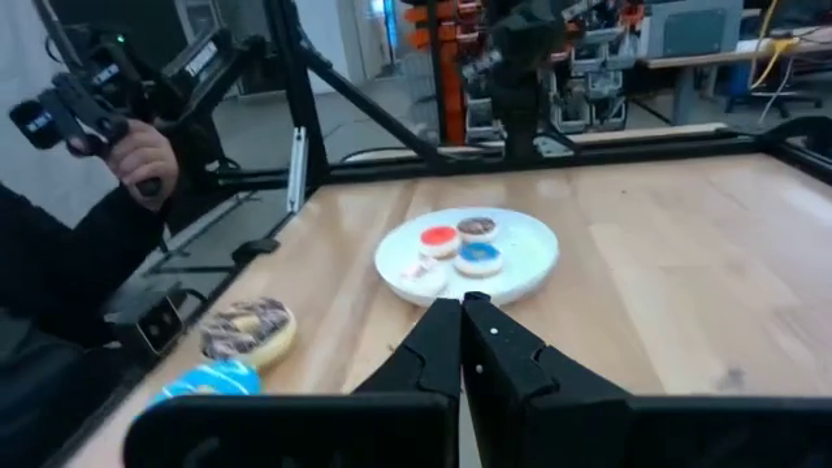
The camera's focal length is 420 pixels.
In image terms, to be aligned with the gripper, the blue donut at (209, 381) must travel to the right.
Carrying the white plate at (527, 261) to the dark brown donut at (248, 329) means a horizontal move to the left in the frame.
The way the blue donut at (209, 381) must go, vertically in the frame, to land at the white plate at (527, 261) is up.
